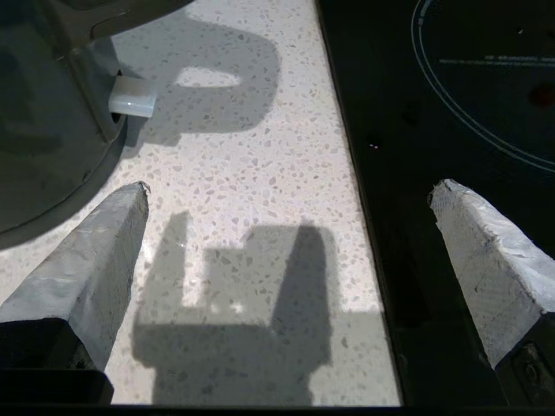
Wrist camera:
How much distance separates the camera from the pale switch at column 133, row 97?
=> about 6.1 inches
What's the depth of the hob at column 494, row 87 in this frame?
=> about 10.4 inches
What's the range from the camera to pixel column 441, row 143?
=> about 9.2 inches
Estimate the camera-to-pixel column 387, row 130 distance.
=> about 9.0 inches
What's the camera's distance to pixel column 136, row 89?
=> about 6.2 inches
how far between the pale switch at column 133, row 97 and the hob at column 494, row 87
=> about 9.4 inches
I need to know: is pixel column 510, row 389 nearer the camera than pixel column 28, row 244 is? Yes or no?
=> yes
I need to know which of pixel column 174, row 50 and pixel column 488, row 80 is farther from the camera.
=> pixel column 488, row 80
